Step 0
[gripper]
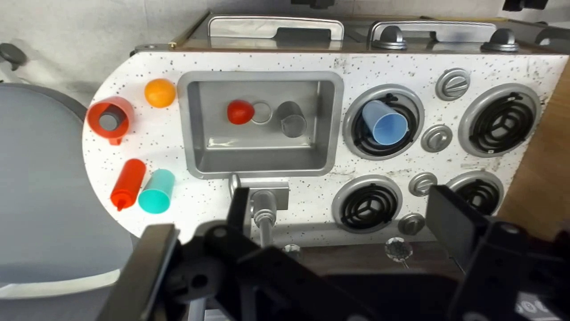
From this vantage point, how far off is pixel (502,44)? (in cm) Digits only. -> 52.3
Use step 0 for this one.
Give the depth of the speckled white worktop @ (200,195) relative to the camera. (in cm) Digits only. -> 56.9
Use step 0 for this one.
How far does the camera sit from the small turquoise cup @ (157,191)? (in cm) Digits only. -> 48.9
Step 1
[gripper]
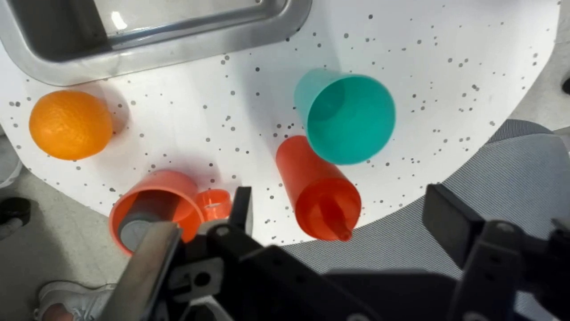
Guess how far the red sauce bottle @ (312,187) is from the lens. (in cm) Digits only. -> 16.2
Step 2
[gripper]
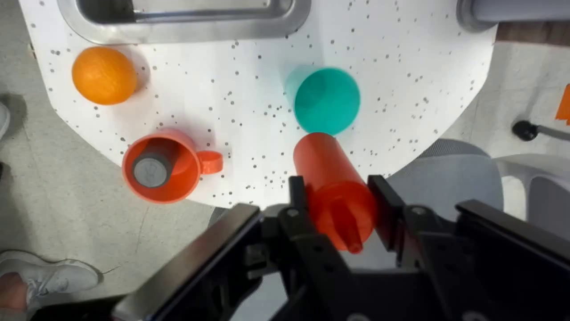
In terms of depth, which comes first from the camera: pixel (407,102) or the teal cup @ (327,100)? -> teal cup @ (327,100)
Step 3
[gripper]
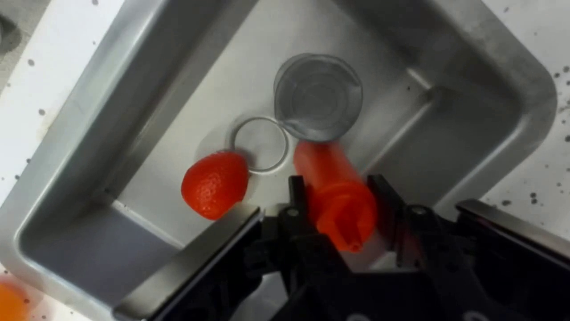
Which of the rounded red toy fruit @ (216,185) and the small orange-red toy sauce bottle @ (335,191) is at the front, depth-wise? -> small orange-red toy sauce bottle
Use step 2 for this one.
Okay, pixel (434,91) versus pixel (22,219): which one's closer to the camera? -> pixel (434,91)
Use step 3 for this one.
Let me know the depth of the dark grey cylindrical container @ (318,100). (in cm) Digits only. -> 15.0
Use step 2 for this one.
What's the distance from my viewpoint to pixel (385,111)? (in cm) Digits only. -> 29.6
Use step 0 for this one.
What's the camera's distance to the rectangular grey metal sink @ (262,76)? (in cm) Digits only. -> 48.3
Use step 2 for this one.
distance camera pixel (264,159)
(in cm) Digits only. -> 30.2
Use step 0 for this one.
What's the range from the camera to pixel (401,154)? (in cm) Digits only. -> 56.5
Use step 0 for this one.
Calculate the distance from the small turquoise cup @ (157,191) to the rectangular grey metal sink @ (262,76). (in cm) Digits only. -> 23.3
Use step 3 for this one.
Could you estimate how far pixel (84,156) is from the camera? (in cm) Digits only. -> 17.3
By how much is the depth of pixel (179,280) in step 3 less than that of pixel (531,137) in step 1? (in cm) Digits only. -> 28.6
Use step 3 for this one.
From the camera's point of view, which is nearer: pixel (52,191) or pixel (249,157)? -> pixel (52,191)
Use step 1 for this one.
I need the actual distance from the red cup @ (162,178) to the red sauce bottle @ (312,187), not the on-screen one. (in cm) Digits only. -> 10.7
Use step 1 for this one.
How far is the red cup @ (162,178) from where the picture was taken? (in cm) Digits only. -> 21.5
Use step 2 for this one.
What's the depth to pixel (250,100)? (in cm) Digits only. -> 27.7
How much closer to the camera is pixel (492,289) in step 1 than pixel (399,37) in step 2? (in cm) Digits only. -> 19.1
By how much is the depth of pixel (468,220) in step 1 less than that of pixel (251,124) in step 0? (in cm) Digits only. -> 46.4
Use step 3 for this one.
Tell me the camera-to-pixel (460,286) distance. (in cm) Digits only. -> 8.1
